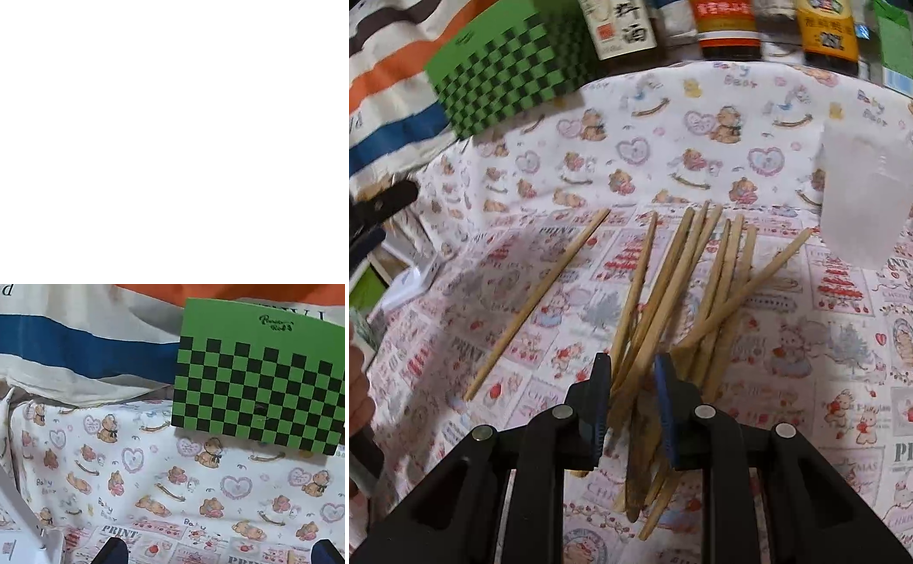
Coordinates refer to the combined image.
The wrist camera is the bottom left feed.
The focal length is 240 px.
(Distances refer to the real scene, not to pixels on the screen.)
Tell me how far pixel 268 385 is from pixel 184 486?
6.16 inches

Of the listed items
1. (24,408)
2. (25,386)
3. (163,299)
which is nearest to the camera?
(163,299)

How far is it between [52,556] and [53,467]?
16.4cm

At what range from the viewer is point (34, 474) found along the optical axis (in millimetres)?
342

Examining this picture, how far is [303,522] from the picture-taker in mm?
255

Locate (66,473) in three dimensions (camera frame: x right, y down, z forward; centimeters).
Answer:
(-16.5, 6.8, 34.5)

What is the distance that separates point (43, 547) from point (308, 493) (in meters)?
0.310

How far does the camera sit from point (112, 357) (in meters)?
0.310

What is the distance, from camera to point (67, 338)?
29.9 centimetres

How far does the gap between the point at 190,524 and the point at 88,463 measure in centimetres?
16.4

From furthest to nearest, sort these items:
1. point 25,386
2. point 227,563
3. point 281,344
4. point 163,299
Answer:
point 25,386 > point 163,299 > point 227,563 > point 281,344

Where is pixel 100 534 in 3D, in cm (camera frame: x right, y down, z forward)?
(-10.4, 14.4, 29.8)

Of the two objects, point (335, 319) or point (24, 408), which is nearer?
point (335, 319)

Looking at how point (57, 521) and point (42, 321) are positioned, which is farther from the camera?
point (57, 521)

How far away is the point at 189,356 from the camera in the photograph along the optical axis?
0.228 m

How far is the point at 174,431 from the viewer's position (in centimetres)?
27.3

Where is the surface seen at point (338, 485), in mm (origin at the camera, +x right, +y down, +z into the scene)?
(194, 67, 232)

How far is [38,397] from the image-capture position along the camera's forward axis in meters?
0.337

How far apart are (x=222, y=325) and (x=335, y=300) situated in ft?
0.760

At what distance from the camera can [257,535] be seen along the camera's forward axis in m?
0.280

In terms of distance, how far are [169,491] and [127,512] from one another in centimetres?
7.0

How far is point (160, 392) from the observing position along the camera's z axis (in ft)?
1.151

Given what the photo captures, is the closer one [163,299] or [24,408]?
[163,299]
